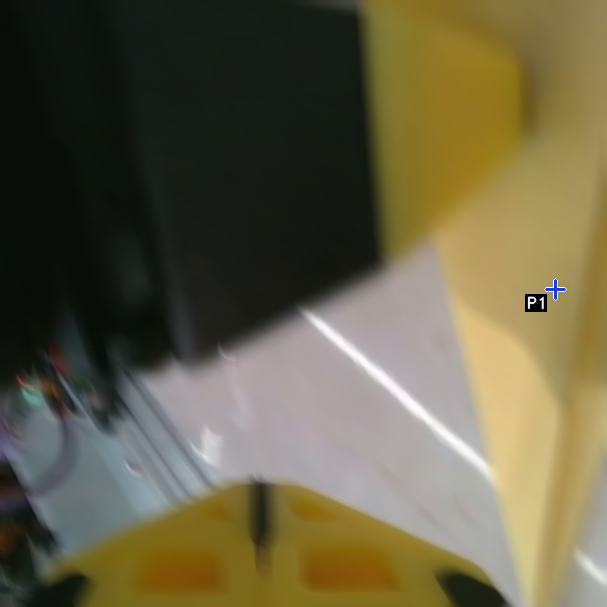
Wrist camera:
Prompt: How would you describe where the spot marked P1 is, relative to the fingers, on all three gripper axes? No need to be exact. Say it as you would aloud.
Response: five centimetres right, then three centimetres up, then two centimetres forward

